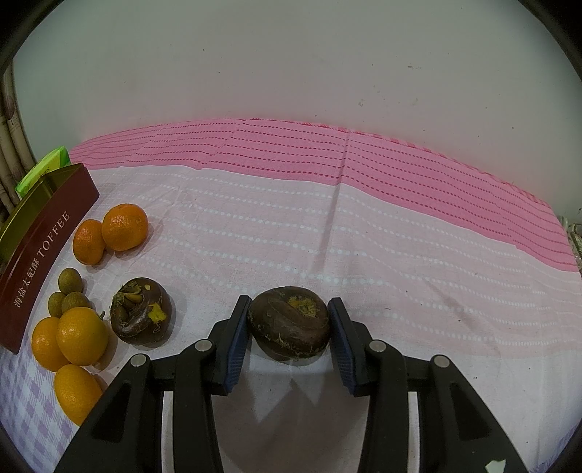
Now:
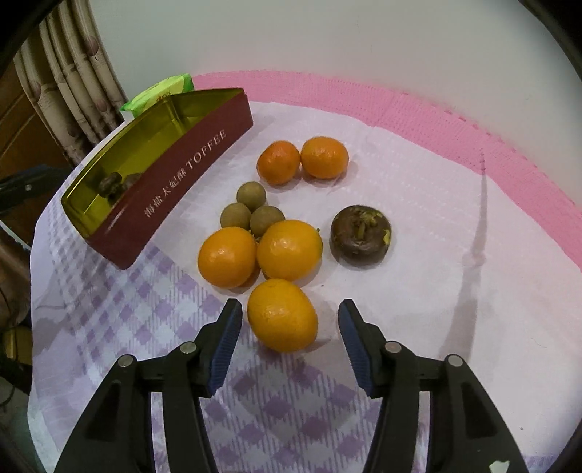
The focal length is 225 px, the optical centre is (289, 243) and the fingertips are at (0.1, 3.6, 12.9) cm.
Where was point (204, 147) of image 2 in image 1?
[50, 234]
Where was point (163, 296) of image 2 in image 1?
[32, 378]
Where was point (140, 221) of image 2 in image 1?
[16, 312]
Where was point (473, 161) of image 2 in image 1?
[324, 171]
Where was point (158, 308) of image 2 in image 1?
[32, 388]
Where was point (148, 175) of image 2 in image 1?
[8, 273]
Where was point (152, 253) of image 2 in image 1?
[26, 339]
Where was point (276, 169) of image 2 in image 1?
[80, 252]
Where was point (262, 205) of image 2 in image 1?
[71, 292]
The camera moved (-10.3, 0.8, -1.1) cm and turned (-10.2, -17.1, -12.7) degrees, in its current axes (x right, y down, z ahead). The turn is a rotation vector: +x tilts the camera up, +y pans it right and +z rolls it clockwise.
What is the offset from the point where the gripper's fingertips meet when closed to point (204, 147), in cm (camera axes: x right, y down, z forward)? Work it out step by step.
Same point in image 1: (50, 234)
Lens distortion: too large to triangulate
Estimated depth ≈ 19.6 cm
Right of the camera ≈ -8.4 cm
Down from the camera ≈ -9.4 cm
From the fingertips = (right, down, depth) − fingertips = (-8.4, -9.4, 19.6) − (0.1, 3.6, 12.9) = (-8.5, -13.0, 6.7) cm
Would closing now pinch that exact spot? no
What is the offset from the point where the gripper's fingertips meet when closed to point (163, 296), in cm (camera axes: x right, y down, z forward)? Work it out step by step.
Same point in image 1: (32, 378)
Lens distortion: too large to triangulate
Estimated depth ≈ 14.0 cm
Right of the camera ≈ -9.0 cm
Down from the camera ≈ 3.8 cm
From the fingertips = (right, down, depth) − fingertips = (-9.0, 3.8, 14.0) − (0.1, 3.6, 12.9) = (-9.1, 0.2, 1.1) cm
Would closing now pinch that exact spot? no
